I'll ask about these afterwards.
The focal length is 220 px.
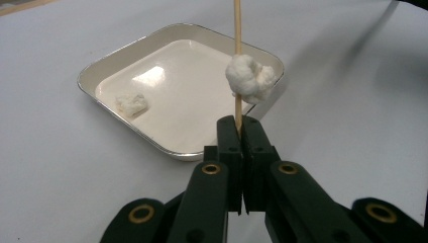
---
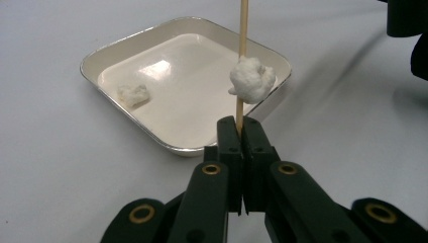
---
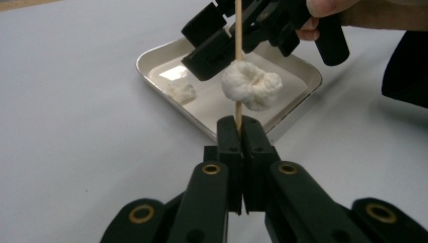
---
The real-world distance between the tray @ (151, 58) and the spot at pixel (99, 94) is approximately 64 millimetres.
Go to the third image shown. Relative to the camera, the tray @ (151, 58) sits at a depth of 230 millimetres.
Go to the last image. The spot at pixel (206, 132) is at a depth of 170 millimetres.
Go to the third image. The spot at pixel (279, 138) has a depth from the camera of 188 millimetres.
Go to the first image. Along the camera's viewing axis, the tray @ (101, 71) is 210 millimetres out.
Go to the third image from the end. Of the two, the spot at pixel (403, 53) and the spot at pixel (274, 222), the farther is the spot at pixel (403, 53).
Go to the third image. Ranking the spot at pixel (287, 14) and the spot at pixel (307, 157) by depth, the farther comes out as the spot at pixel (307, 157).
